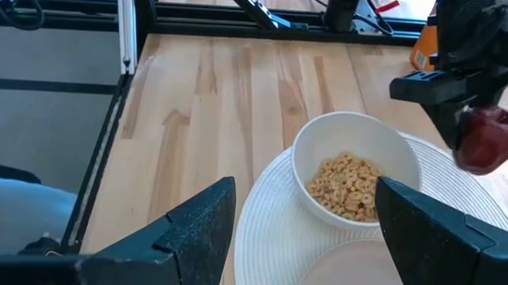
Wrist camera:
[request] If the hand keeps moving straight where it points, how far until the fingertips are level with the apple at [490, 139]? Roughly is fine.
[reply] 19cm
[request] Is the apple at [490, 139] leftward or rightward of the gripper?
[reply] right
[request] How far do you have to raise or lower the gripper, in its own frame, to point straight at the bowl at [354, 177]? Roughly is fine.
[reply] down: 11cm
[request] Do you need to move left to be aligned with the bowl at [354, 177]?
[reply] no
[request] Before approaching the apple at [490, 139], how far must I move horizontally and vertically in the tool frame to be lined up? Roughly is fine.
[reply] right: 20cm / down: 4cm
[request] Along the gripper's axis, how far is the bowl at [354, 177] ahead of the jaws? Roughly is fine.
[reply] 24cm
